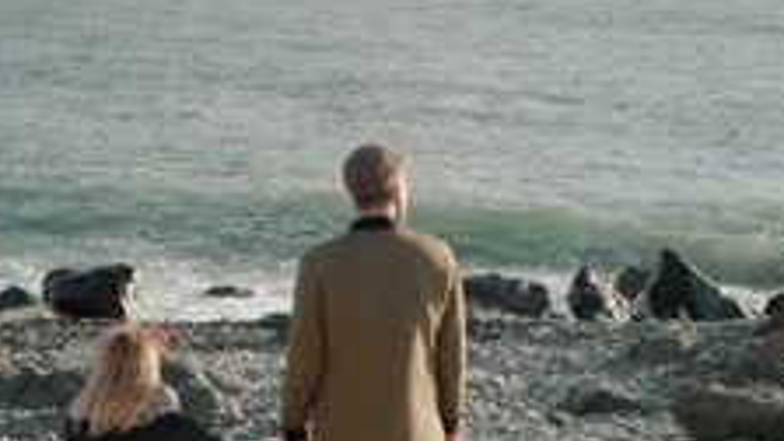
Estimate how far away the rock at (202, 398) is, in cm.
1342.2
